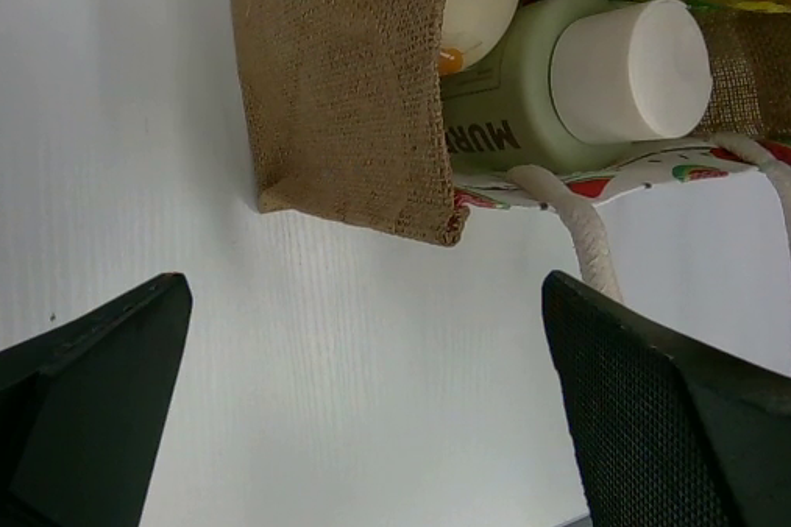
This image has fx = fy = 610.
Q1. I'd like to know the width of the white cap at (631, 75).
a) 5.4 centimeters b) 8.9 centimeters
A1. a

Q2. Estimate the distance between the camera and the cream bottle at (588, 77).
a) 150.7 centimeters b) 20.6 centimeters c) 39.9 centimeters d) 77.6 centimeters
A2. b

